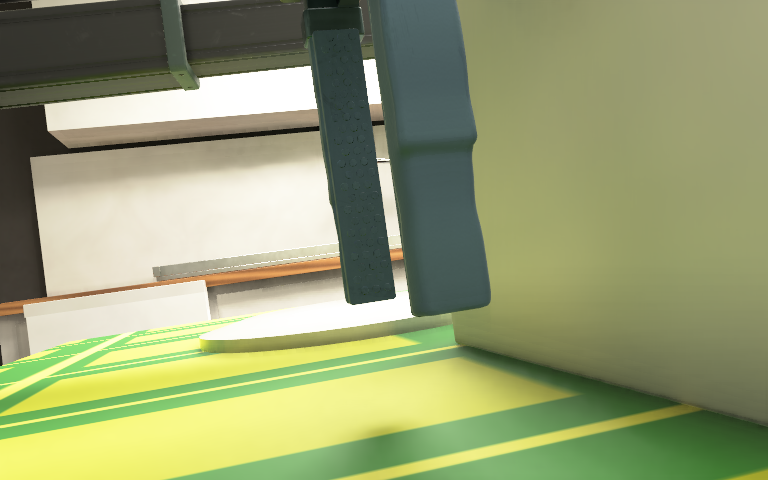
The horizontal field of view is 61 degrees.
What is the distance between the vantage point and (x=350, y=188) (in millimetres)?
236

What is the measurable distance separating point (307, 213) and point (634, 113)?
3.40 metres

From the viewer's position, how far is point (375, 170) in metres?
0.24

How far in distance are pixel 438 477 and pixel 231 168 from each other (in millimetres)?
3448

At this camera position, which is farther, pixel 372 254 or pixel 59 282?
pixel 59 282

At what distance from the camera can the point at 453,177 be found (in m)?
0.15

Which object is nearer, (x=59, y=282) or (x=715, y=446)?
(x=715, y=446)

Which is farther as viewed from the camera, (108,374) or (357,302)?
(108,374)

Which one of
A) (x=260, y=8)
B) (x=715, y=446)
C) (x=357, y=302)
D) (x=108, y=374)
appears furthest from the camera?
(x=260, y=8)

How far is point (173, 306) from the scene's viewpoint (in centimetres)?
260.2

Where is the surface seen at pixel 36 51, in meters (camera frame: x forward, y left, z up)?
(0.589, 0.312, 0.169)

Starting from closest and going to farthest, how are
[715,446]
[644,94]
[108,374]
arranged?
[715,446] → [644,94] → [108,374]

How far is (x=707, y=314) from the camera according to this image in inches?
6.60

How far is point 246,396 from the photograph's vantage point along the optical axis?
0.29m

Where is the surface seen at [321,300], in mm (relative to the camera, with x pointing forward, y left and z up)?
(2959, 282, -273)

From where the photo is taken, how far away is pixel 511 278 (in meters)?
0.28

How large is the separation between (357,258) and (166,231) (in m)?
3.34

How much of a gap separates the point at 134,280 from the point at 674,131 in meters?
3.44

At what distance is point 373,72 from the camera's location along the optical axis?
3.34 meters

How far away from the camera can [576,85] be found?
21.3 cm

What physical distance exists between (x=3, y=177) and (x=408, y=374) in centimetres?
356.6

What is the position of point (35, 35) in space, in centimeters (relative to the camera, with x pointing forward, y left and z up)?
(59.0, 31.3, 18.4)

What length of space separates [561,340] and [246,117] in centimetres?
314.7
